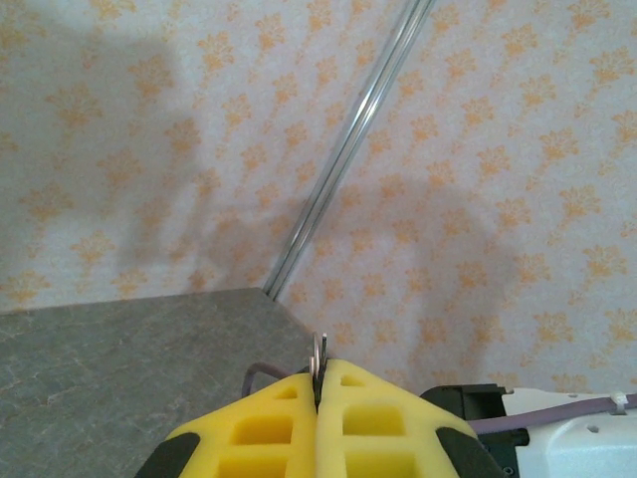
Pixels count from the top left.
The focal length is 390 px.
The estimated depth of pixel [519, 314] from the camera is 62.5 centimetres.
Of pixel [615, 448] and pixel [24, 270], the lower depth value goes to pixel [615, 448].
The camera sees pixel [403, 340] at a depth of 73.8 centimetres.
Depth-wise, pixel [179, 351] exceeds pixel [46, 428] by 19.1 centimetres.
